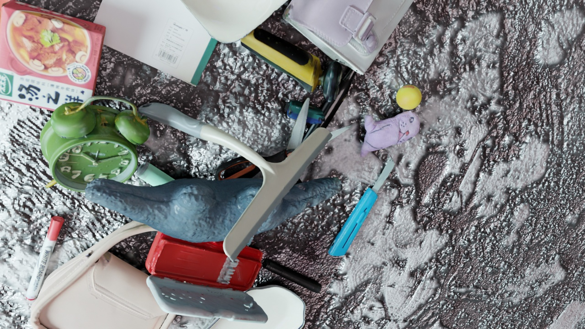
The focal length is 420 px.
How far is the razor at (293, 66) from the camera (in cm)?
59.7
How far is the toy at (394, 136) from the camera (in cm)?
69.8
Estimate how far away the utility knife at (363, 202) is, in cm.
76.3
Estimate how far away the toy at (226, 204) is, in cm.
59.3
